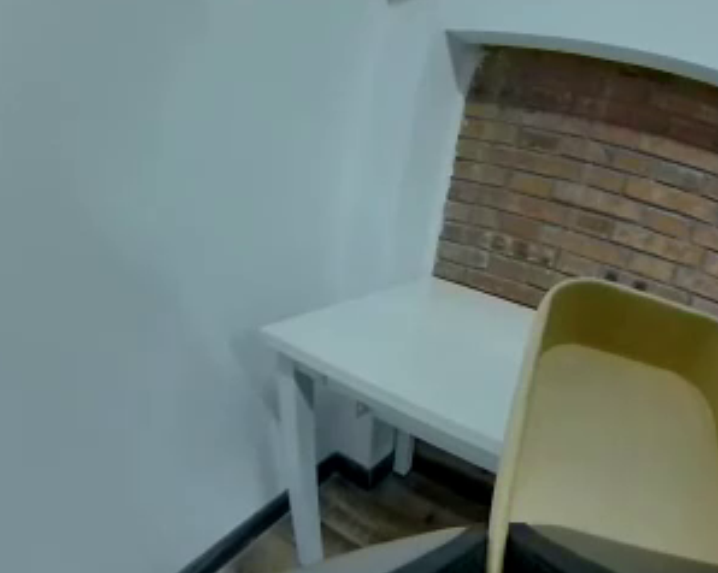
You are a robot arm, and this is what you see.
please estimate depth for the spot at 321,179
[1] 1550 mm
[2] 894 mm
[2]
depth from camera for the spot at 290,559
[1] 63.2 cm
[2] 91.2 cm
[2]
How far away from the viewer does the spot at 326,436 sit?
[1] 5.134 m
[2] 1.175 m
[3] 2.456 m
[2]
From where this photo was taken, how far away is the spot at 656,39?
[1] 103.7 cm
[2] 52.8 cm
[2]
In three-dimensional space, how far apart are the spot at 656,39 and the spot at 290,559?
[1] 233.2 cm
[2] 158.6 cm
[2]
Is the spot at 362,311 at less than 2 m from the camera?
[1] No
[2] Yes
[2]
